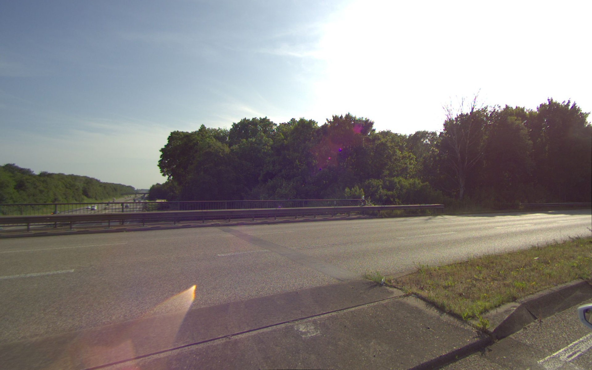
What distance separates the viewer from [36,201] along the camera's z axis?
12.6 metres

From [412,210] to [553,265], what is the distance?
18087 millimetres

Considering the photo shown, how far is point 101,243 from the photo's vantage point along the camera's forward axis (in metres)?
8.87

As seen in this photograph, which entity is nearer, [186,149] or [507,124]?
[507,124]

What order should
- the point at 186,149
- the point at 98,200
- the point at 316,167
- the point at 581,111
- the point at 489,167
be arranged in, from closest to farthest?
the point at 98,200 → the point at 316,167 → the point at 489,167 → the point at 581,111 → the point at 186,149

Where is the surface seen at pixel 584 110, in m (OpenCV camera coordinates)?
(39.05, -9.98, 41.37)

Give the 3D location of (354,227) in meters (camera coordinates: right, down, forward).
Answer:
(2.32, 1.60, 12.61)

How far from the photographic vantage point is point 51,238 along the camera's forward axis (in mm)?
9802

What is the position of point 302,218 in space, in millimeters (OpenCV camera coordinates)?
(270, 1712, 17170)

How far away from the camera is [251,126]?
71.4 meters

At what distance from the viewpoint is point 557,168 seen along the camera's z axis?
42.6m

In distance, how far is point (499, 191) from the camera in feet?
115

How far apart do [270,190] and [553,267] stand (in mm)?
23117

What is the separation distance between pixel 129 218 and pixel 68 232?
9.22 ft

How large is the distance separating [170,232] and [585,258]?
1151 centimetres

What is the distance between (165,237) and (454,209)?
2277cm

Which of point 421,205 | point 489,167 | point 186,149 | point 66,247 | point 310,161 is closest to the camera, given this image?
point 66,247

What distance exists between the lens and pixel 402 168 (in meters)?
34.5

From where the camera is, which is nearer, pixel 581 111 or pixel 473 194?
pixel 473 194

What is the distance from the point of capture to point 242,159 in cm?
5889

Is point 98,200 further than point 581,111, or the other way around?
point 581,111

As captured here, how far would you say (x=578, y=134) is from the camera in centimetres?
4008

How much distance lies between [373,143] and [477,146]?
567 inches
